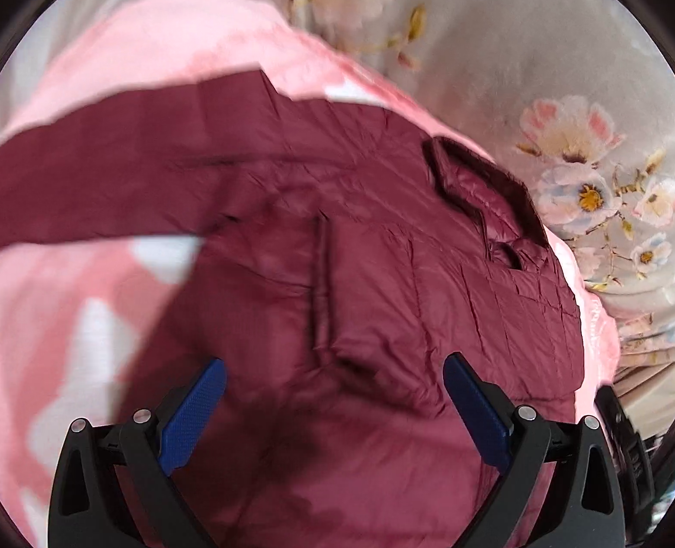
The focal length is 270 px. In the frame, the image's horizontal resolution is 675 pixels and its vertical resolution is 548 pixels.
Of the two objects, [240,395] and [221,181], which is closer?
[240,395]

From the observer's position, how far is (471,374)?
0.088 metres

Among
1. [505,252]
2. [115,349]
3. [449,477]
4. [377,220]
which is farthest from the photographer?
[505,252]

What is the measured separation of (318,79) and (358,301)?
0.312 meters

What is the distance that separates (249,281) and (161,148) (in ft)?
0.418

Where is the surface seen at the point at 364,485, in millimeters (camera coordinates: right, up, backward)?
(15, -115, -112)

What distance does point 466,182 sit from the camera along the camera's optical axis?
323 millimetres

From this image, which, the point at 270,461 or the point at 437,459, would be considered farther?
the point at 437,459

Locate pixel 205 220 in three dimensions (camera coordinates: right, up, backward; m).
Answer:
(-0.082, 0.034, -0.150)

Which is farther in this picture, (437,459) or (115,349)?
(437,459)

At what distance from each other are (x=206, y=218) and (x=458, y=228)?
247mm

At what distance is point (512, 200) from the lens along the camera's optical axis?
339 mm

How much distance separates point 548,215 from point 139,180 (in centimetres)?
69.4

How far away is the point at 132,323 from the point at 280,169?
144mm

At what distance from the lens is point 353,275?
170 millimetres

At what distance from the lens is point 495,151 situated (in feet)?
1.318

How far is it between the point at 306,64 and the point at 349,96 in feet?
0.256

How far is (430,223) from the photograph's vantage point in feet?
0.812

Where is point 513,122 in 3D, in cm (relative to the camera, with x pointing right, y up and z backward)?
(29.5, 25.8, -32.3)

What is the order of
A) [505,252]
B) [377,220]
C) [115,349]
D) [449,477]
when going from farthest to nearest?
[505,252] > [377,220] > [449,477] > [115,349]

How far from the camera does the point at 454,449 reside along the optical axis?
14.5cm

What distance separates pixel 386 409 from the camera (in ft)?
0.465

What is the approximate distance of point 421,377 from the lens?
15.7cm
